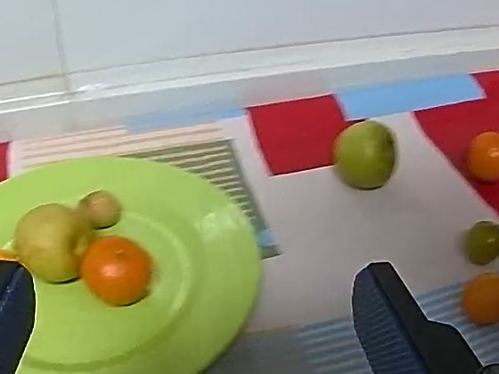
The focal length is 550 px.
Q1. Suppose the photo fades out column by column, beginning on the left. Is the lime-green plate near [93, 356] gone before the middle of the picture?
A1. yes

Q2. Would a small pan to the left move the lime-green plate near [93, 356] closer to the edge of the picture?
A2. no

